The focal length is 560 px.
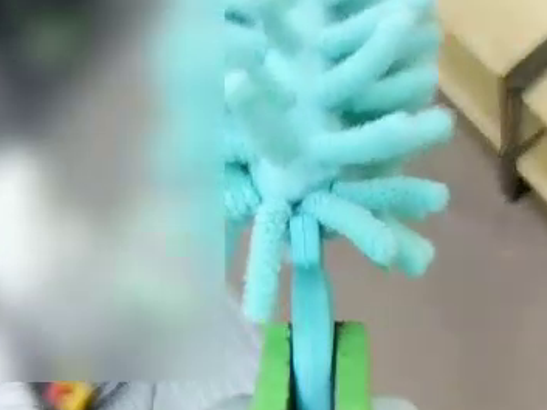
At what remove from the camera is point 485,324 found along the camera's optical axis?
27.55 inches

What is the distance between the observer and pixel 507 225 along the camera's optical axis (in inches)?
28.26

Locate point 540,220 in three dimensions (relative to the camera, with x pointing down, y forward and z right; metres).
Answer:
(0.020, 0.700, 0.360)

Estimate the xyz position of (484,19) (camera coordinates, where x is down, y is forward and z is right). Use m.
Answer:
(-0.161, 0.440, 0.180)

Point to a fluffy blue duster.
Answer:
(329, 54)

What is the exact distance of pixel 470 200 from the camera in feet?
2.446

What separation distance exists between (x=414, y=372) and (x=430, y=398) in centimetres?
4.3

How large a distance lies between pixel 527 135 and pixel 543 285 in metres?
0.222

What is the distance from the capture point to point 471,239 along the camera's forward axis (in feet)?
2.407

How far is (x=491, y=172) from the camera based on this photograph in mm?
741

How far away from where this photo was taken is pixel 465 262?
729 millimetres

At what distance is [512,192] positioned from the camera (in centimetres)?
69.1

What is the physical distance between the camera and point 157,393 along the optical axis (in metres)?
1.014
